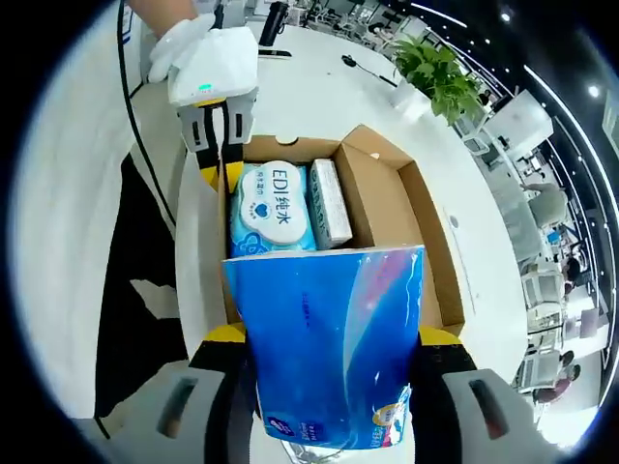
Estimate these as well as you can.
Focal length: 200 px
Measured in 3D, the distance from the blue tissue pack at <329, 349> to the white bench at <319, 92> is sixty centimetres.
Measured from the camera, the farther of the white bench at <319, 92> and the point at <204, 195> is the white bench at <319, 92>.
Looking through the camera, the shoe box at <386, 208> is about twenty-seven centimetres away.
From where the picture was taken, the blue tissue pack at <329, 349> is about eight centimetres away.
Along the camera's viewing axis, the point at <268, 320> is eight centimetres out.
